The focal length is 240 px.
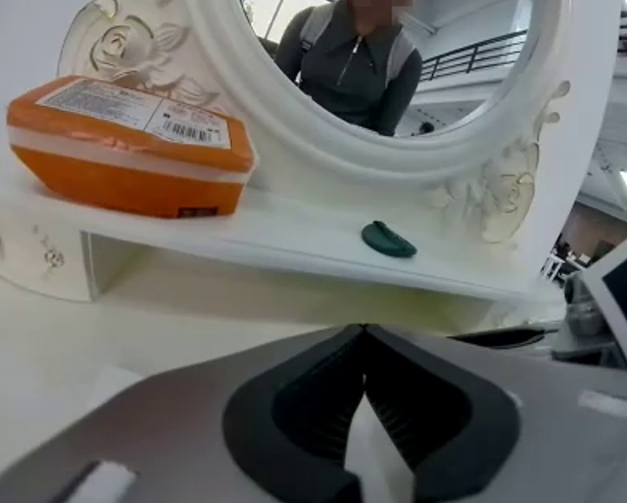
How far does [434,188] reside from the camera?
0.270 m

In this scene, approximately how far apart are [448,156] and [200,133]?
25.4cm

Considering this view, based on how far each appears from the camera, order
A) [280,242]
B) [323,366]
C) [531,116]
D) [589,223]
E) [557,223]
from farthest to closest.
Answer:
[589,223] → [557,223] → [531,116] → [280,242] → [323,366]

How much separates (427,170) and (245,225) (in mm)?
206

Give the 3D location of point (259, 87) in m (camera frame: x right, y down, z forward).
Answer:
(-0.053, -0.143, 0.187)

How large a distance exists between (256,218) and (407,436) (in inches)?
6.54

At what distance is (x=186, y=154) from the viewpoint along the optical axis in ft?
0.428

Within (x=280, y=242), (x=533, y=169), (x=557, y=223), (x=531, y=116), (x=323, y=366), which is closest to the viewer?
(x=323, y=366)

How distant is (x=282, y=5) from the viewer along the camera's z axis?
2734 mm

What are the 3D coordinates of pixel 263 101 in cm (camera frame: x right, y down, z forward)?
(-5.0, -13.2, 19.4)

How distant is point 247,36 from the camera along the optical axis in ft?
0.538

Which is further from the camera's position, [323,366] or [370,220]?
[370,220]

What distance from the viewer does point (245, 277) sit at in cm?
26.6

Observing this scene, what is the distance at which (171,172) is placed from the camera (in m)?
0.130

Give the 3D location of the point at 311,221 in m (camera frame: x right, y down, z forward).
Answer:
(-0.003, -0.027, 0.221)

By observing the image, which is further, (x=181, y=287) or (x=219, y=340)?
(x=181, y=287)

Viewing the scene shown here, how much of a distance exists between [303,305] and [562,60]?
0.513 metres

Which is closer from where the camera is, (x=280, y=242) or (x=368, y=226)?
(x=280, y=242)

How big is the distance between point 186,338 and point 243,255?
0.091 metres

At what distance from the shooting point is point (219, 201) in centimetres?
16.0

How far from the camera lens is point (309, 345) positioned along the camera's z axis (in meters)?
0.093

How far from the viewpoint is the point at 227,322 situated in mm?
210

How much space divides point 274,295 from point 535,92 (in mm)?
437
